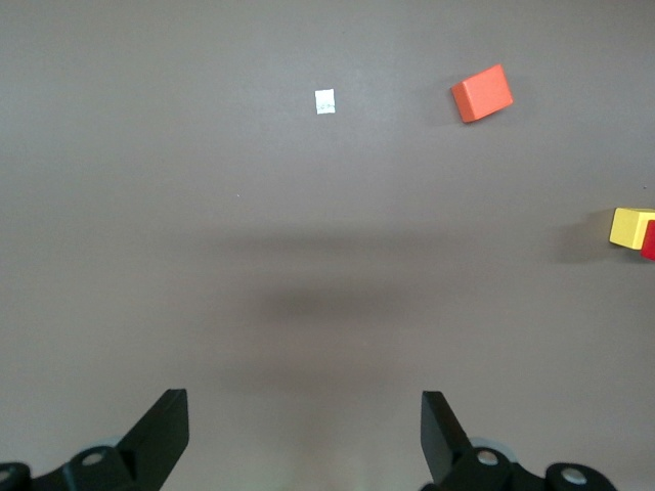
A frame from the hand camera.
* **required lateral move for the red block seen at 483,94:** Right
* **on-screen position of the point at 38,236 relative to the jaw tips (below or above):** Above
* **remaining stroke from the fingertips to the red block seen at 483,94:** 0.330m
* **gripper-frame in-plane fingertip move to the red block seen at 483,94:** 0.193m to the right, 0.221m up
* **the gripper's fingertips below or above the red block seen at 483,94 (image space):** Below
